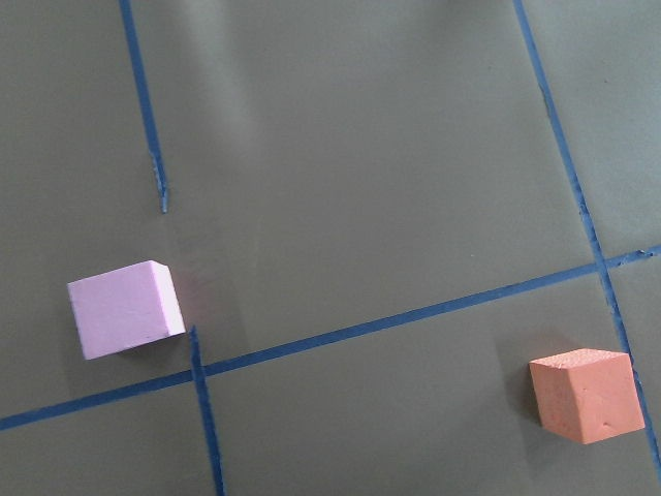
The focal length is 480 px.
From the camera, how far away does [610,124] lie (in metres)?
0.52

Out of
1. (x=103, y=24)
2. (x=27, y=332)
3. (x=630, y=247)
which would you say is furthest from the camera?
(x=630, y=247)

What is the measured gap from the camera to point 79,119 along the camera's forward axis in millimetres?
440

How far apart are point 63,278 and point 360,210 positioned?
0.28 meters

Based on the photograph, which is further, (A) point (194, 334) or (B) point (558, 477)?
(B) point (558, 477)

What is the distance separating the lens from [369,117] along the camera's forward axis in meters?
0.48

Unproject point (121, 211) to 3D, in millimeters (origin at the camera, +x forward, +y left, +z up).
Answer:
(435, 190, 36)

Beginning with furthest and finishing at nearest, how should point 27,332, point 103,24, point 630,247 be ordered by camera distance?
point 630,247 > point 103,24 > point 27,332

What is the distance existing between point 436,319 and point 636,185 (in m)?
0.27

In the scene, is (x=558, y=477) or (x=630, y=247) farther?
(x=630, y=247)

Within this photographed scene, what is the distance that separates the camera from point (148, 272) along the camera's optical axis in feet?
1.23

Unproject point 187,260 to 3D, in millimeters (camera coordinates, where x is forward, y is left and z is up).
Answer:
(437, 131, -9)

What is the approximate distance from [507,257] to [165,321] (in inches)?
12.96

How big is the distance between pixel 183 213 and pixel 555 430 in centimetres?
39.9

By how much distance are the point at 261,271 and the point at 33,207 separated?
0.21 m

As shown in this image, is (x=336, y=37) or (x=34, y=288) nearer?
(x=34, y=288)

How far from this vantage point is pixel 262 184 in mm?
457

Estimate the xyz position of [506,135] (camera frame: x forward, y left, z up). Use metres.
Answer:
(0.503, -0.184, 0.120)

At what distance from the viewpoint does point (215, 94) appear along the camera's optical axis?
462 millimetres

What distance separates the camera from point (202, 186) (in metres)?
0.45

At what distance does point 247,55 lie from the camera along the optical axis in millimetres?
472

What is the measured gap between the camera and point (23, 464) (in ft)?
1.30

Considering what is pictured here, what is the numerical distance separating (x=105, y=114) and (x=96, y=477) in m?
0.32
